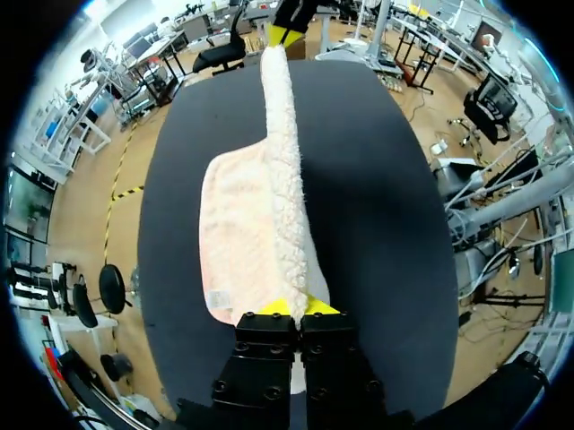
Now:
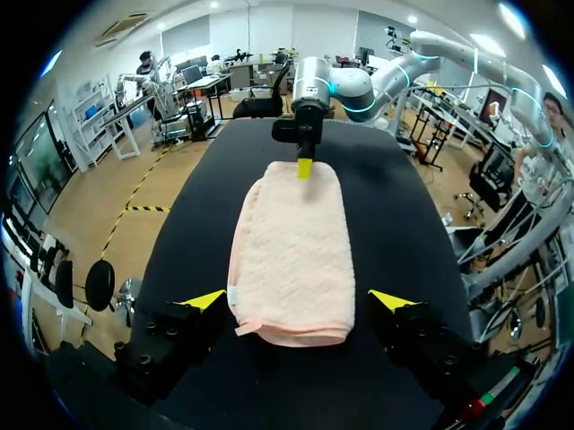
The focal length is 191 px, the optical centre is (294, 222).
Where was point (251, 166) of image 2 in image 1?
[205, 142]
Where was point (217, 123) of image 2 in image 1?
[180, 80]
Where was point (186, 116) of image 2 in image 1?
[145, 86]
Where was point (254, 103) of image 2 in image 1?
[212, 53]
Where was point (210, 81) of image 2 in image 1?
[160, 47]
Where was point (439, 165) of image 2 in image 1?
[430, 88]
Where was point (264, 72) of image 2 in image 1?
[220, 17]
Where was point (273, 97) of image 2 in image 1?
[232, 41]
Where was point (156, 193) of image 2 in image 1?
[136, 172]
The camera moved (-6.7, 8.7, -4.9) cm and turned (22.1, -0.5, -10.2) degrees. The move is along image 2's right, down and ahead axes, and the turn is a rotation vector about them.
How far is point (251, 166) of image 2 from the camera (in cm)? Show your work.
Same point in image 1: (205, 142)
Lens distortion: too large to triangulate
Depth ≈ 48.3 cm
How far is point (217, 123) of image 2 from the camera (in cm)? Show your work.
Same point in image 1: (180, 80)
Lens distortion: too large to triangulate
Depth ≈ 219.4 cm
